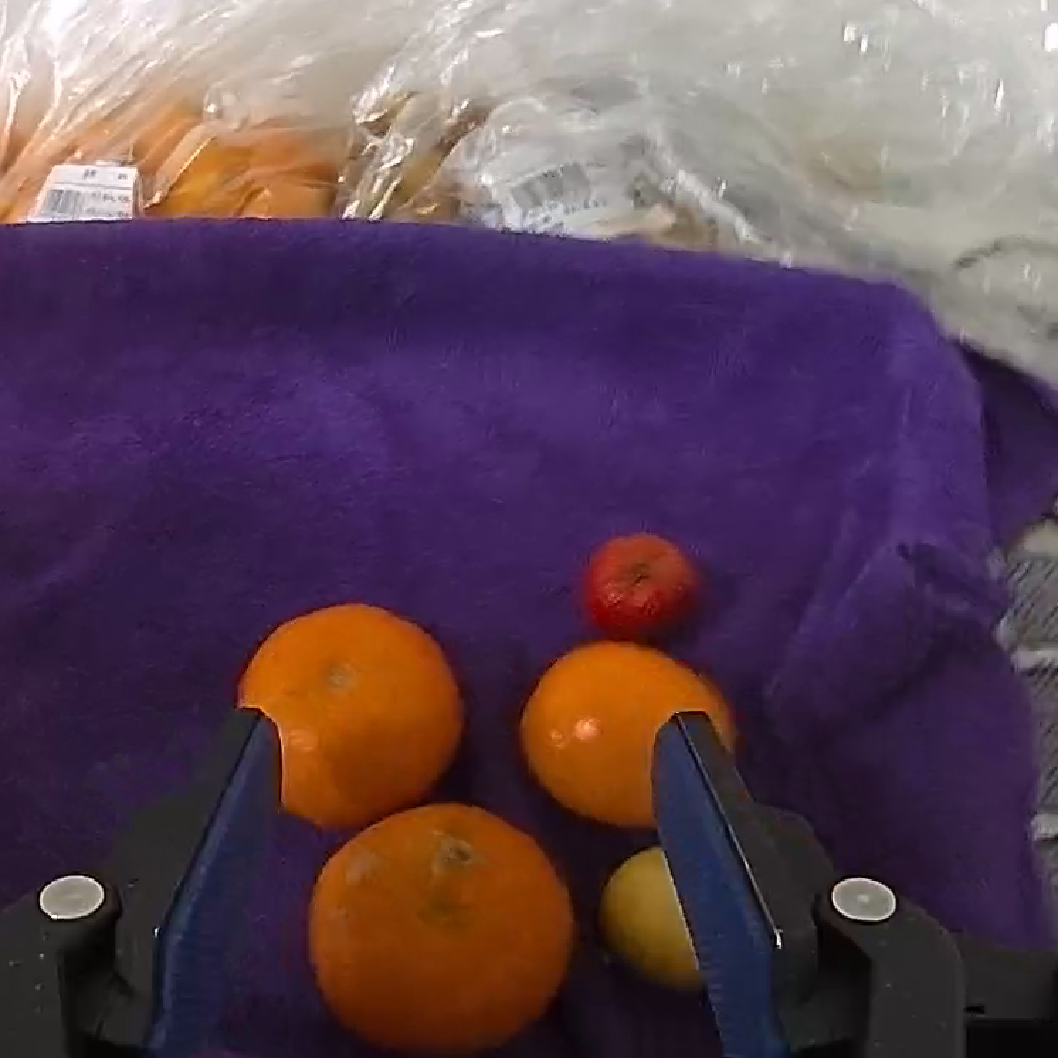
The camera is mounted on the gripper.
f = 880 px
Of left or right, which half of the picture contains the part of the purple towel near (217,429)?
Answer:
left
If the small yellow fruit near (643,921) were in the middle of the frame, which direction, right or left, would the camera turn to put the biggest orange near (437,921) there instead?
Answer:
left
A person stands opposite the camera, facing it. Is 'reach right from the small yellow fruit near (643,921)' the right advice for getting the biggest orange near (437,921)?
Answer:
yes
